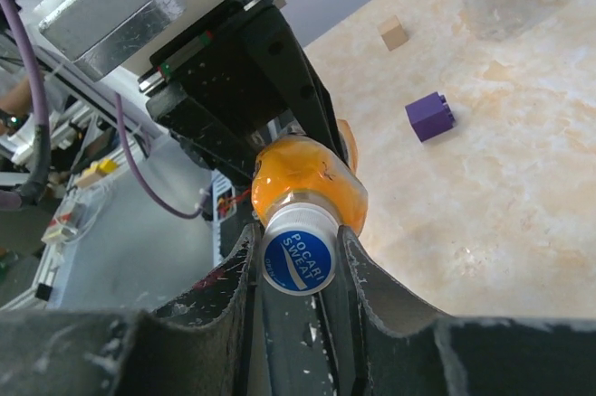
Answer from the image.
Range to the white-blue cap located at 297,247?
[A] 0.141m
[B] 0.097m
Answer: A
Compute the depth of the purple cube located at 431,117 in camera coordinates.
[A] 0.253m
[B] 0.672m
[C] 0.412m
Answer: C
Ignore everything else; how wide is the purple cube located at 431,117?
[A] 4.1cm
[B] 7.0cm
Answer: A
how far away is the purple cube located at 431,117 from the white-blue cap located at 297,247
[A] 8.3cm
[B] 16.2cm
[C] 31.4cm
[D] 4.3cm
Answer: C
